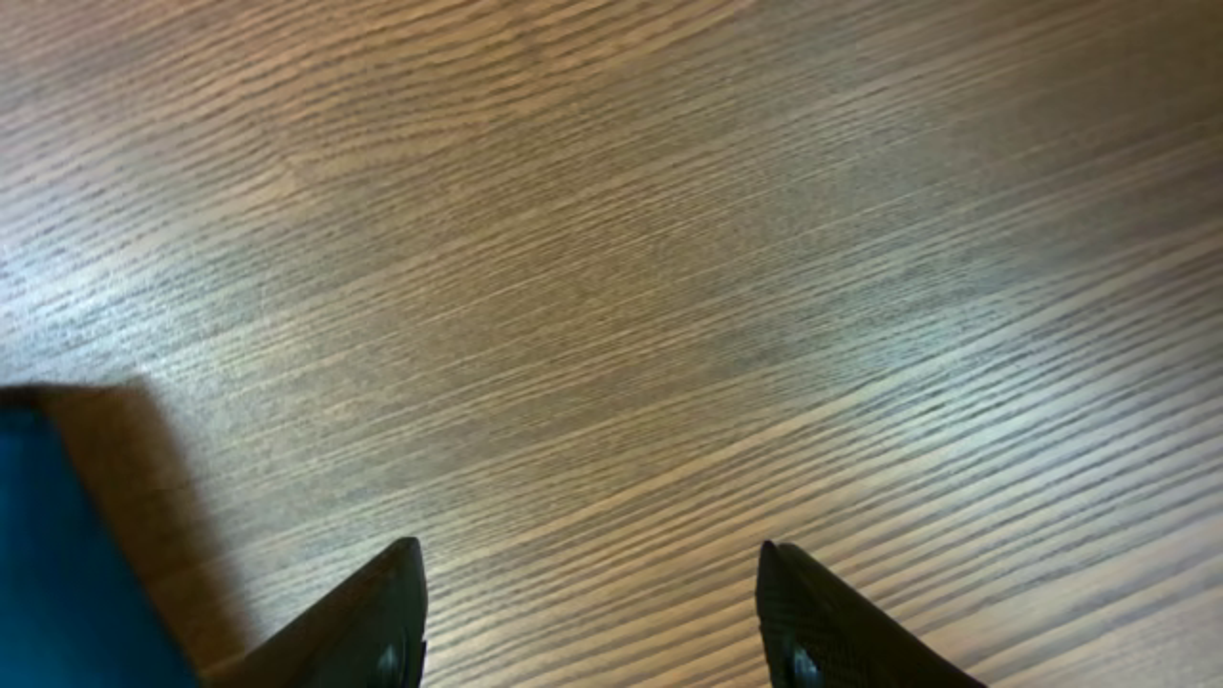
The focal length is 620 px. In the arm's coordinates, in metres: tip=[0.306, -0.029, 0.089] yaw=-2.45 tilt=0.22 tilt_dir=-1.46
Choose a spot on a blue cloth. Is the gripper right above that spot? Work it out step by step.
Blue cloth: at (83, 631)
Where the gripper would land: (566, 377)
Offset right in the picture ≈ -0.139 m
Offset up in the picture ≈ -0.066 m
Picture right, in the arm's axes = (cos(yaw), sin(yaw)) = (cos(-2.45), sin(-2.45)) = (-0.770, -0.638)
Picture up, in the arm's axes = (-sin(yaw), cos(yaw)) = (0.638, -0.770)
Move = offset right * picture right + offset up * picture up = -0.139 * (-0.770, -0.638) + (-0.066) * (0.638, -0.770) = (0.065, 0.140) m
New position = tip + move = (0.306, -0.029) + (0.065, 0.140) = (0.371, 0.111) m
Distance to move = sqrt(0.065^2 + 0.140^2) = 0.154 m
Lined up (within 0.02 m)? 0.154 >= 0.02, so no
